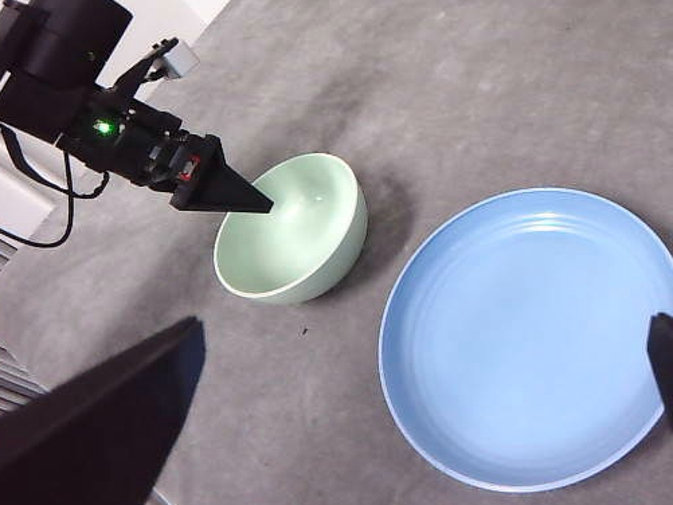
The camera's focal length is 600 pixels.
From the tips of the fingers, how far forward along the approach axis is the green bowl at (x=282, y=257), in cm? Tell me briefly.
The gripper's remaining advance to be level with the green bowl at (x=282, y=257) is 37.6 centimetres.
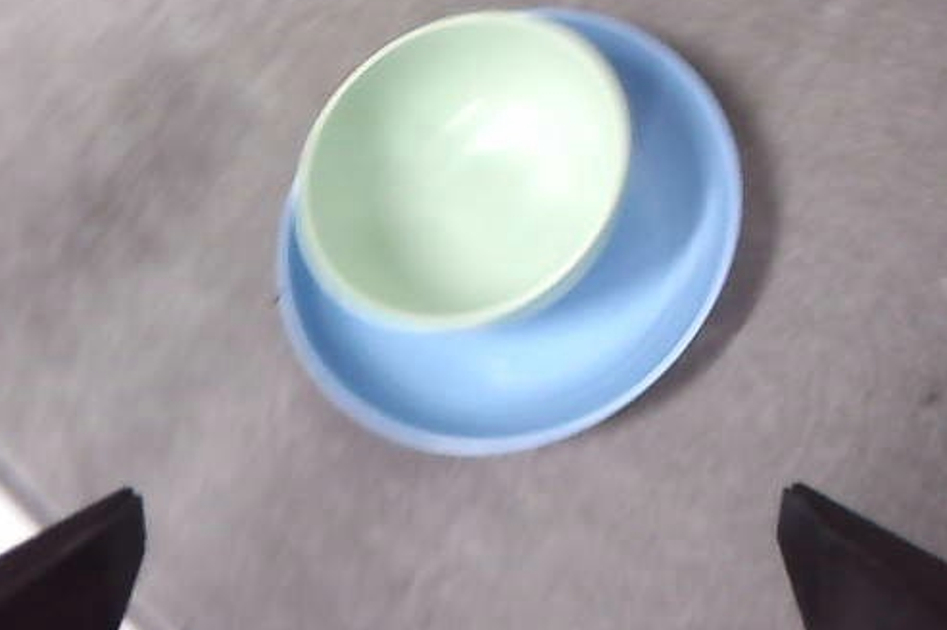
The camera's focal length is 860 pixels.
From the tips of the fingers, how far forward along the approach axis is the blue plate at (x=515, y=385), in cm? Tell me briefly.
The gripper's remaining advance to be level with the blue plate at (x=515, y=385) is 21.2 centimetres.
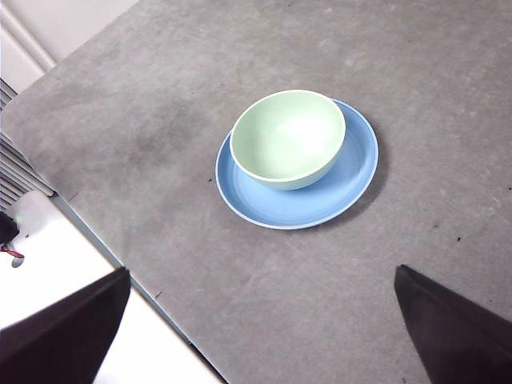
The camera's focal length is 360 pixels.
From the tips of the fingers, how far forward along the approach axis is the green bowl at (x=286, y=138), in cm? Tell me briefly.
The gripper's remaining advance to be level with the green bowl at (x=286, y=138) is 36.2 centimetres.
